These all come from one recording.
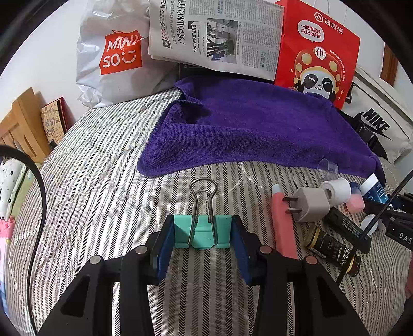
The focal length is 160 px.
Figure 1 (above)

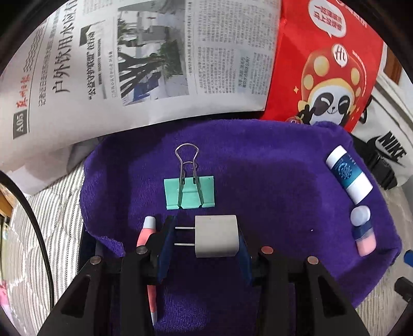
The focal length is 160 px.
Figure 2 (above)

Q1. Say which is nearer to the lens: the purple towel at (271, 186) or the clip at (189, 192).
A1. The clip

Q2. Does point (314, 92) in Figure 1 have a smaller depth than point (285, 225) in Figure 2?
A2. Nope

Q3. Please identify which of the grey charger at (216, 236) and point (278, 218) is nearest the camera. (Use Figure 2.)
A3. The grey charger at (216, 236)

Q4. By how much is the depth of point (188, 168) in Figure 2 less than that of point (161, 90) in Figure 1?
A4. 0.148 m

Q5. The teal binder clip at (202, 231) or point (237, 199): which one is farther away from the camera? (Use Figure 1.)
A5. Point (237, 199)

